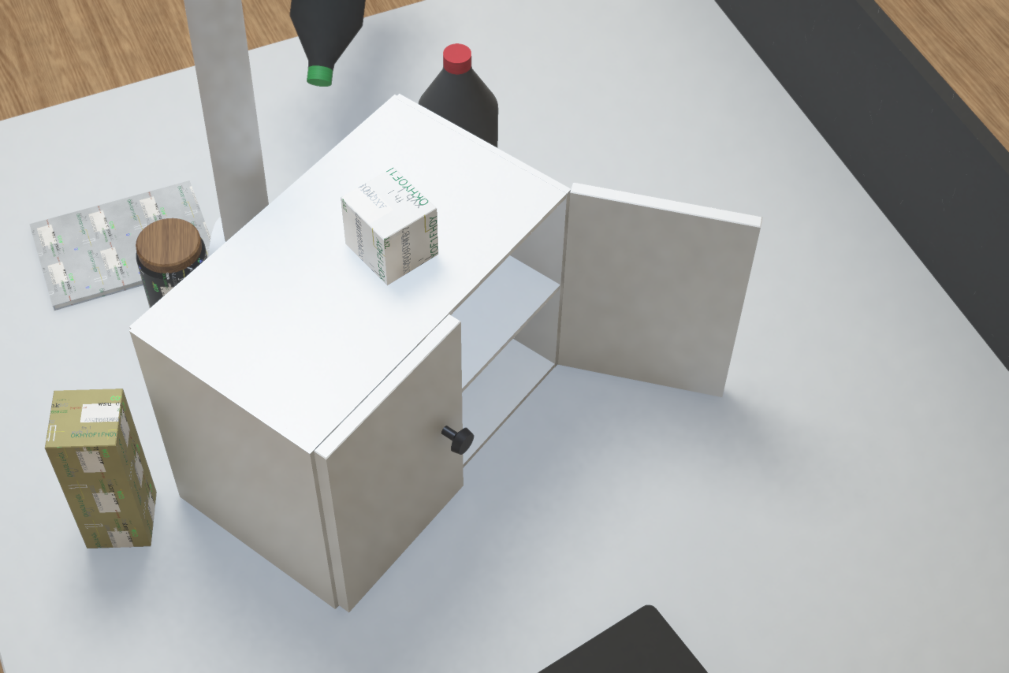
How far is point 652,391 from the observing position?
170.9 cm

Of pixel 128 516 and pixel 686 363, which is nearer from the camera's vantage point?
pixel 128 516

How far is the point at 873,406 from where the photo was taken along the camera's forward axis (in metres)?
1.700

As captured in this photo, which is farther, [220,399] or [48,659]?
[48,659]

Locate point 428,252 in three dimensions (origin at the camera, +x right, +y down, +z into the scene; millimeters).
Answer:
(-72, -79, 1428)

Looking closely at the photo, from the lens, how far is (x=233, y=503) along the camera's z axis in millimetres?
1521

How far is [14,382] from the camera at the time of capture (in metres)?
1.704

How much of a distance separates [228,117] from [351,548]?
0.425 meters

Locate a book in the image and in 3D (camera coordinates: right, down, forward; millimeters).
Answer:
(106, 243), at (-477, -112, 1816)

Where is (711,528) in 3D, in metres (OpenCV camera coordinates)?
(0.219, 0.203, 1.603)

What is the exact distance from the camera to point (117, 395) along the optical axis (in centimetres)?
146.0

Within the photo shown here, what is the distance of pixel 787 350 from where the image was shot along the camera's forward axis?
1746 millimetres

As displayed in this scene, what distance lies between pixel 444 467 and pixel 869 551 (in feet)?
1.492

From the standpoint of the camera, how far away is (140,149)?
192.3 cm

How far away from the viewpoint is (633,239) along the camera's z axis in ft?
5.008

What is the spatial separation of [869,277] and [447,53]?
591mm

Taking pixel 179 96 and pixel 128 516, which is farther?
pixel 179 96

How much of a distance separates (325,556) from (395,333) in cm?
23.6
